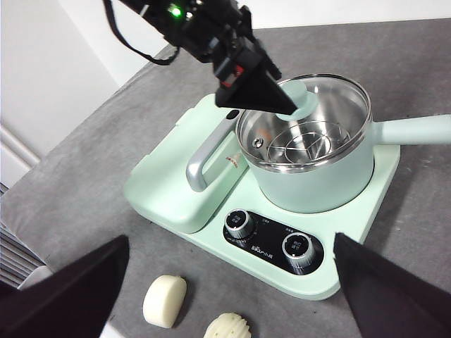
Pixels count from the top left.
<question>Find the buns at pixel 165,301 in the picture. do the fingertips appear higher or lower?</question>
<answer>higher</answer>
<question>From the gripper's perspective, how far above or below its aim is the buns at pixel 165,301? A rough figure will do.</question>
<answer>229 mm down</answer>
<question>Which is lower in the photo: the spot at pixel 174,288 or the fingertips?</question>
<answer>the spot at pixel 174,288</answer>
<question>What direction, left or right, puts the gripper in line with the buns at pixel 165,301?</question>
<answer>left</answer>
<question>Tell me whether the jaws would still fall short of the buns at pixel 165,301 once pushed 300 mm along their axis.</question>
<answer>no</answer>
